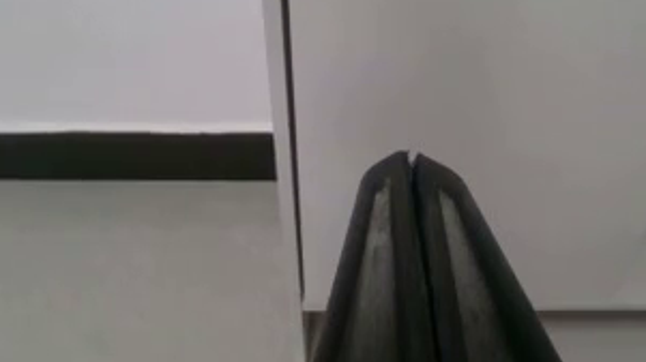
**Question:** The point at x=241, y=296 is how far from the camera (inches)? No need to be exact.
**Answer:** 30

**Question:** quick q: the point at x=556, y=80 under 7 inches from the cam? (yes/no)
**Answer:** no

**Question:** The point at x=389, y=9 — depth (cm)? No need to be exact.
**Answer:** 37

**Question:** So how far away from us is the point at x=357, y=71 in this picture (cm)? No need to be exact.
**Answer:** 40

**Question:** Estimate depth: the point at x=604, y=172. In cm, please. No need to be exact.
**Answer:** 47

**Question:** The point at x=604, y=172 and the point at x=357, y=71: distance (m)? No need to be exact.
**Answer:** 0.19

